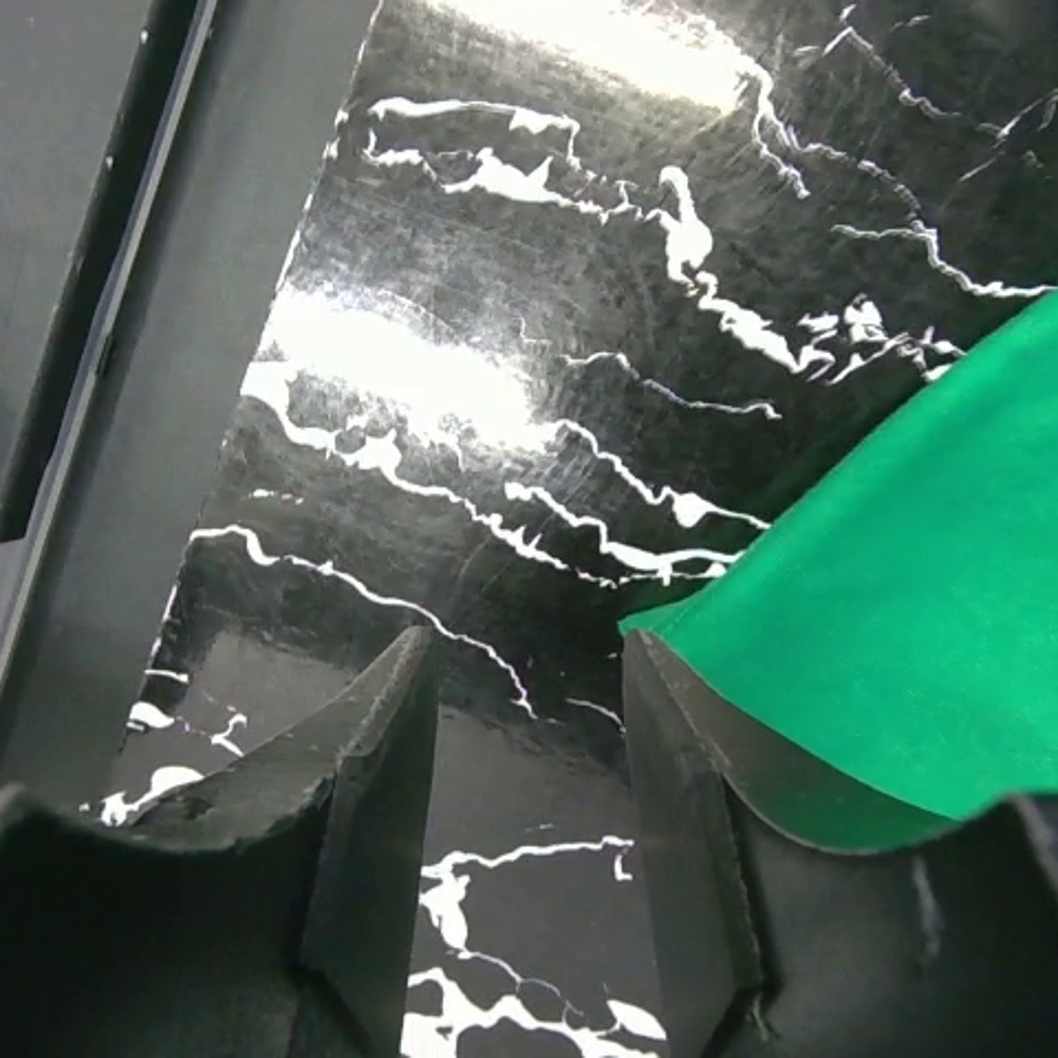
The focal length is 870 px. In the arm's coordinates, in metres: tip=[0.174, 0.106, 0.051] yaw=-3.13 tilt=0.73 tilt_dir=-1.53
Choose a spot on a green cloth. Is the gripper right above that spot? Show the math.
Green cloth: at (986, 616)
Going straight down, the gripper lands at: (536, 595)
Offset right in the picture ≈ 0.099 m
Offset up in the picture ≈ -0.004 m
Picture right, in the arm's axes = (cos(yaw), sin(yaw)) = (cos(-3.13), sin(-3.13)) = (-1.000, -0.012)
Picture up, in the arm's axes = (-sin(yaw), cos(yaw)) = (0.012, -1.000)
Move = offset right · picture right + offset up · picture up = 0.099 · (-1.000, -0.012) + (-0.004) · (0.012, -1.000) = (-0.099, 0.003) m
Goal = tip + move = (0.174, 0.106) + (-0.099, 0.003) = (0.075, 0.109) m
Length of the move = √((-0.099)² + 0.003²) = 0.099 m
Lined up (within 0.02 m)? 0.099 ≥ 0.02, so no
